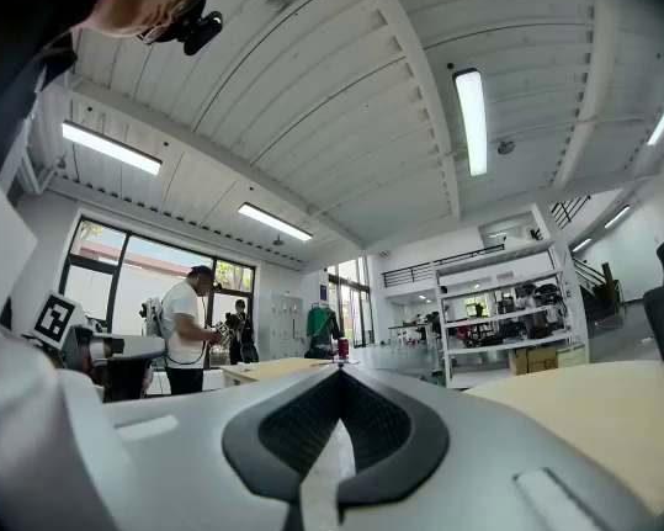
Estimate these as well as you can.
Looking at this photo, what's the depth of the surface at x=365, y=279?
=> The surface at x=365, y=279 sits about 569 centimeters away.
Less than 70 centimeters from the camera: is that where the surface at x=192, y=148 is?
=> No.
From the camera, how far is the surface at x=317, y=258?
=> Looks like 455 centimeters.
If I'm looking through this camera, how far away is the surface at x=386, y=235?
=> I'd say 358 centimeters.
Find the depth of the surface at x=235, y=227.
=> It's roughly 306 centimeters from the lens.
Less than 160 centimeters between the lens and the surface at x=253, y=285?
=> No.
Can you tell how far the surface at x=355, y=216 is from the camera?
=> 298 centimeters, roughly.
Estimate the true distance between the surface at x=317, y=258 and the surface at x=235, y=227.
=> It comes to 205 centimeters.
